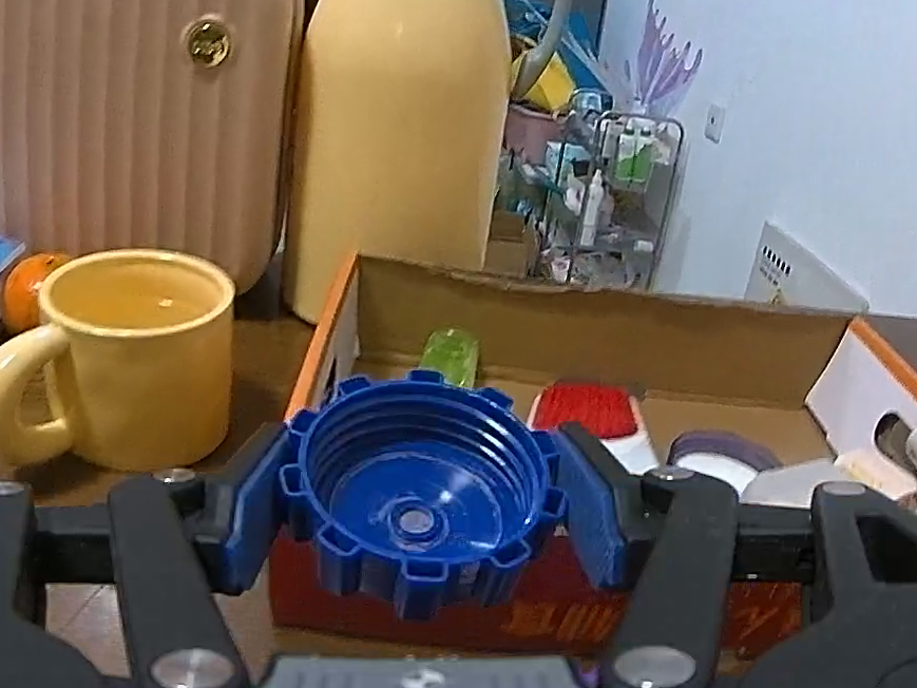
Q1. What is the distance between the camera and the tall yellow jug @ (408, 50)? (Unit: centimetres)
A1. Approximately 45.7 cm.

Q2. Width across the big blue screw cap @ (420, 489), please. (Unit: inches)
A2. 1.8 in, roughly.

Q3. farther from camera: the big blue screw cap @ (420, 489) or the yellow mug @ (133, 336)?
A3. Farther: the yellow mug

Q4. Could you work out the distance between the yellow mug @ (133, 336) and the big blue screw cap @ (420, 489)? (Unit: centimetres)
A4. About 21.2 cm.

